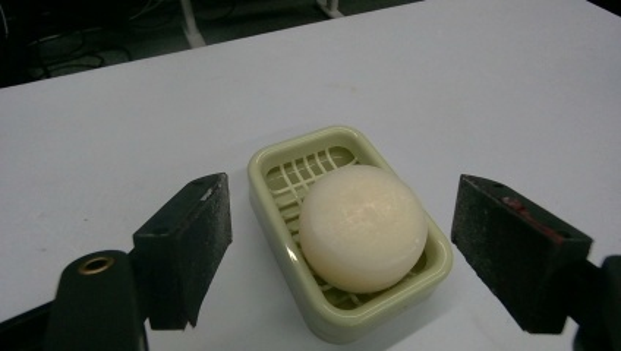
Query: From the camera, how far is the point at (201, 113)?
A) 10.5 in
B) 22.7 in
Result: A) 10.5 in
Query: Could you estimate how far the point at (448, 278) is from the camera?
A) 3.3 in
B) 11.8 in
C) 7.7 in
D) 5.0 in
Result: C) 7.7 in
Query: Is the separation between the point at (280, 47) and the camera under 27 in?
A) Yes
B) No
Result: A) Yes
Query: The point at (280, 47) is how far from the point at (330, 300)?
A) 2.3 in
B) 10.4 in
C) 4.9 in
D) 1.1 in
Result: B) 10.4 in
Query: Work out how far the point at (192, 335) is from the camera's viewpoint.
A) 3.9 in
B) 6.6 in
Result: B) 6.6 in
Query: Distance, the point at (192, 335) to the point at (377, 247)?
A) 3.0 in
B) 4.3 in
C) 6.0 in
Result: B) 4.3 in
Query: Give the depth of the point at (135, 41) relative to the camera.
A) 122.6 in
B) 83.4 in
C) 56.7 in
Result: C) 56.7 in
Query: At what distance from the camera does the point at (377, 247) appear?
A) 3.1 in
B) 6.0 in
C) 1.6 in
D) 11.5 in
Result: B) 6.0 in
